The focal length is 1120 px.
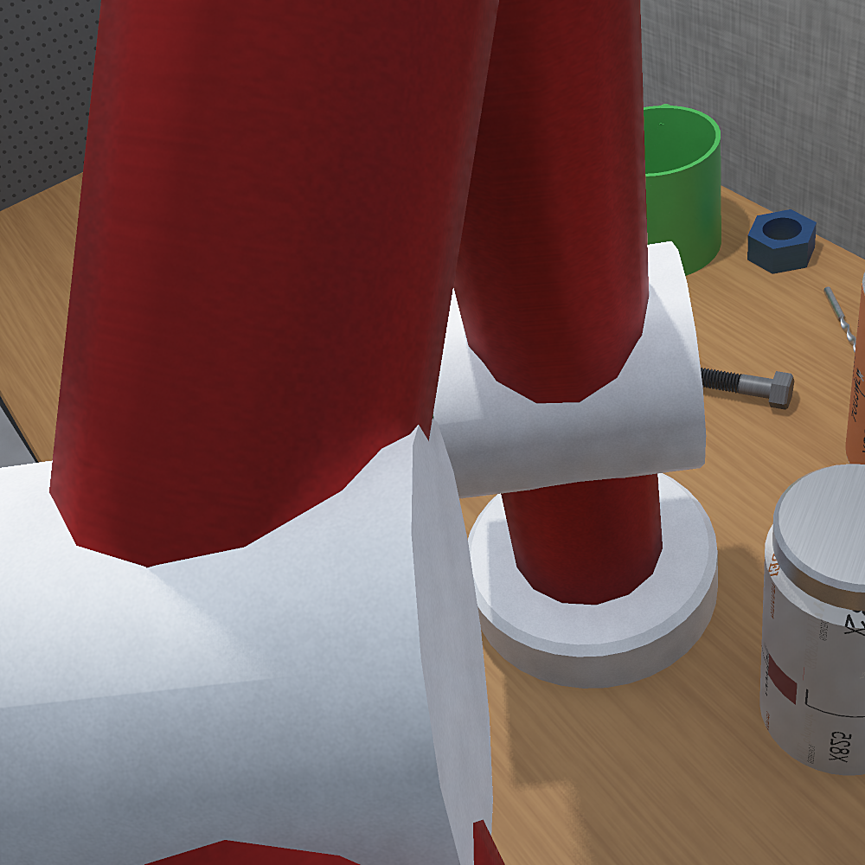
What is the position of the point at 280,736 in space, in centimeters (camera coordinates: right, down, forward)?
(-2.5, 5.1, 18.6)

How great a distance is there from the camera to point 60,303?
86.2 cm

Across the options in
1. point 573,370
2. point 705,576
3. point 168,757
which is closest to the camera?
point 168,757

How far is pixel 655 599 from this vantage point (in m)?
0.53

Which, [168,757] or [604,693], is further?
[604,693]

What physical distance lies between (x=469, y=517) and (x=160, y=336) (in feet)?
1.48

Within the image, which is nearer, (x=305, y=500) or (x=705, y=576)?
(x=305, y=500)

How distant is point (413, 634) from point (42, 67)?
88.8cm

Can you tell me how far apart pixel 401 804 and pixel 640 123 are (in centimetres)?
23.9

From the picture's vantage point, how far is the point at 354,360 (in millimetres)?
196

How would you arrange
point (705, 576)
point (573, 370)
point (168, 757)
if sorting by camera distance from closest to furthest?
point (168, 757) → point (573, 370) → point (705, 576)

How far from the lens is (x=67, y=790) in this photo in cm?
19.2

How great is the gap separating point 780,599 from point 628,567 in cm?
10.1

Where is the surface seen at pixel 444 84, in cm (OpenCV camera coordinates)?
(0.2, -6.1, 19.7)

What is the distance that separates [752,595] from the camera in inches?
22.06

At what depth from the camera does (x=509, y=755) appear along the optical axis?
20.60 inches

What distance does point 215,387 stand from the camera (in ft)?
0.62

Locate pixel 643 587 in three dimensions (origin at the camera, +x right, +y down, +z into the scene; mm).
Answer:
(101, 74, 533)

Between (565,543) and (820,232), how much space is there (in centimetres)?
84.0

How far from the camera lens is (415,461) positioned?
20.6 centimetres

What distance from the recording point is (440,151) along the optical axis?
0.20m

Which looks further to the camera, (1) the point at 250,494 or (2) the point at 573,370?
(2) the point at 573,370

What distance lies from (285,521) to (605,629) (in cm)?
35.0
